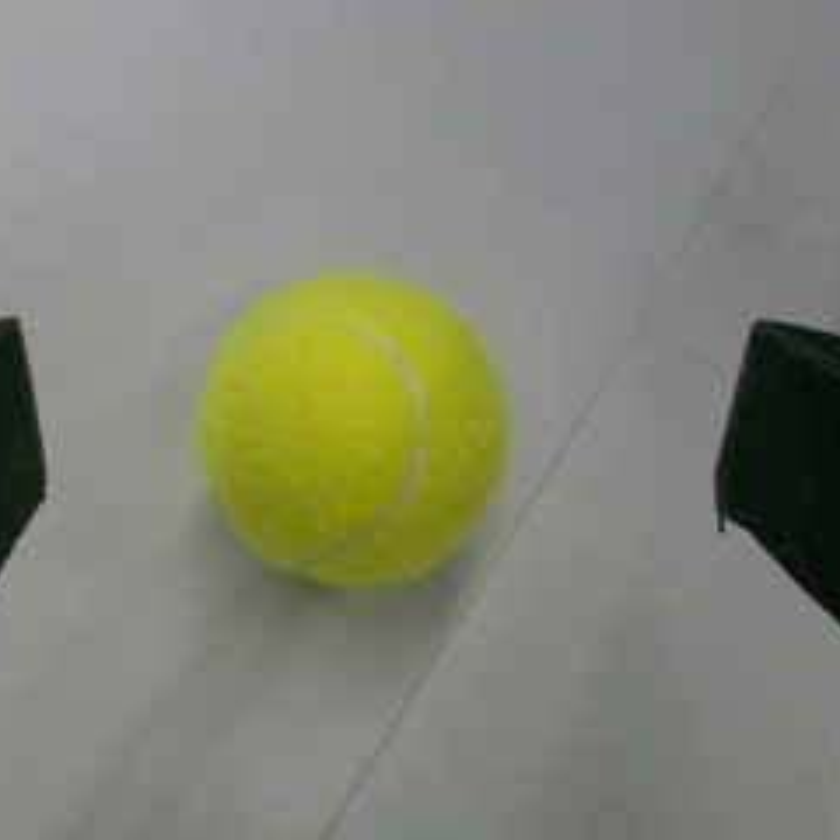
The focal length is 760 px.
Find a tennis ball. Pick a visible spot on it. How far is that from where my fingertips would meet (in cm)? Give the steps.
Where the fingertips would meet: at (365, 387), depth ≈ 10.8 cm
Tennis ball: at (351, 428), depth ≈ 13.5 cm
Ahead = object depth − fingertip depth = 13.5 − 10.8 = 2.7 cm
Right of the fingertips ≈ -0.1 cm
Down from the fingertips ≈ 0.6 cm
Total distance = √(ahead² + right² + down²) = √(2.7² + (-0.1)² + 0.6²) = 2.8 cm
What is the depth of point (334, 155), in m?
0.256
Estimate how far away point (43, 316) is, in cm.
20.8
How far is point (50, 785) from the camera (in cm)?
15.3
